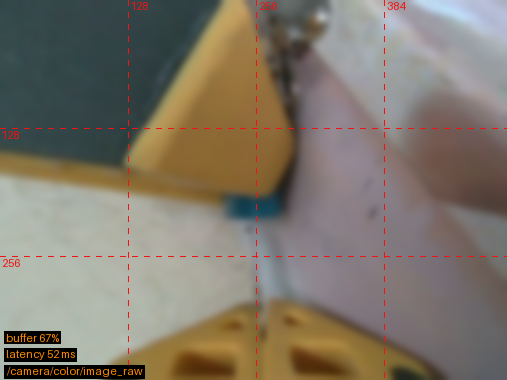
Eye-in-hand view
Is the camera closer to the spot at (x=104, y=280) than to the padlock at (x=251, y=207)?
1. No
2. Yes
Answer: 1.
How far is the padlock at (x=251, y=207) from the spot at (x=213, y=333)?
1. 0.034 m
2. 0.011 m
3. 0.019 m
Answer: 1.
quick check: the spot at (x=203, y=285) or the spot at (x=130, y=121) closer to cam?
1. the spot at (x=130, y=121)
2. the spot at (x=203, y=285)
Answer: 1.
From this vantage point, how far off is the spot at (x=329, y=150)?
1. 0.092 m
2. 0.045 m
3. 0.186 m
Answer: 1.
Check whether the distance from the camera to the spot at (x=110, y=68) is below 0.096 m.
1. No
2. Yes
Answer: 2.
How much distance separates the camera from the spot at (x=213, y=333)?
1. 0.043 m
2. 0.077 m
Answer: 2.
